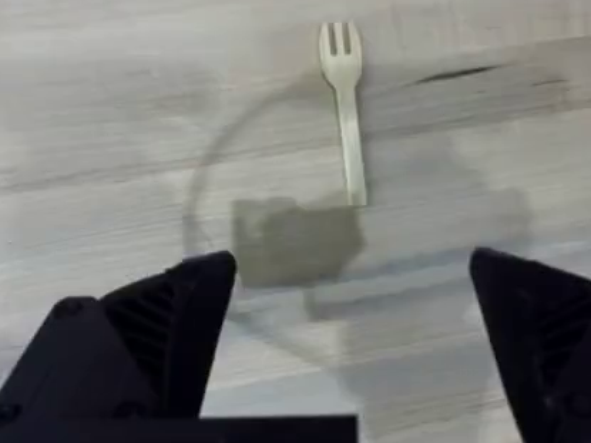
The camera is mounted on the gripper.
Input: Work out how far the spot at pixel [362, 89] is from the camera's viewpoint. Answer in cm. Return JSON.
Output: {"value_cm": 32.2}
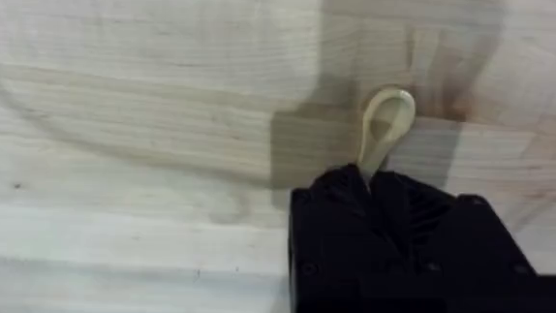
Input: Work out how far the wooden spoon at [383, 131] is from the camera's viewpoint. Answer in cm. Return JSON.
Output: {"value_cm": 20.3}
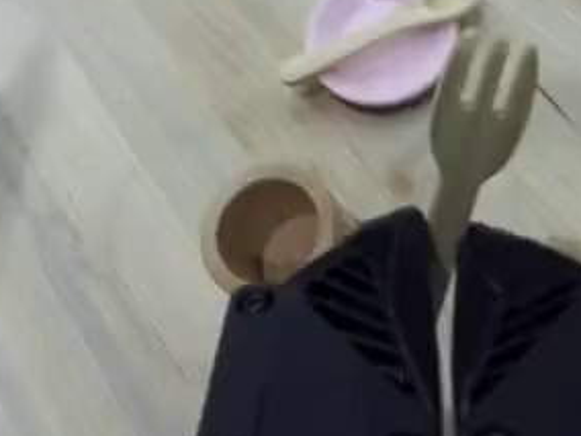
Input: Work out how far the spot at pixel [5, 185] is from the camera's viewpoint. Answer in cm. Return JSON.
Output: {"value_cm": 43.0}
